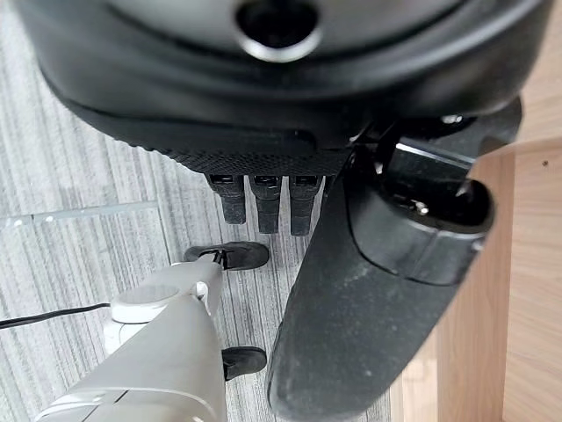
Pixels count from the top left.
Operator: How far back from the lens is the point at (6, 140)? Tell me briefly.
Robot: Around 20 inches.
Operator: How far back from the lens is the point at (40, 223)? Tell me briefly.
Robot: Around 22 inches.
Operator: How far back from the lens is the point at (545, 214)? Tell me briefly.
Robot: Around 19 inches.
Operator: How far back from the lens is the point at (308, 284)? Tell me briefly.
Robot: Around 3 inches.
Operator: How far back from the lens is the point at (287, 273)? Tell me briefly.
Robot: Around 25 inches.
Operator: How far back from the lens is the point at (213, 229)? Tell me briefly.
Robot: Around 23 inches.
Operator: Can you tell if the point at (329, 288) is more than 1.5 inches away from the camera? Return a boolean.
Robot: true
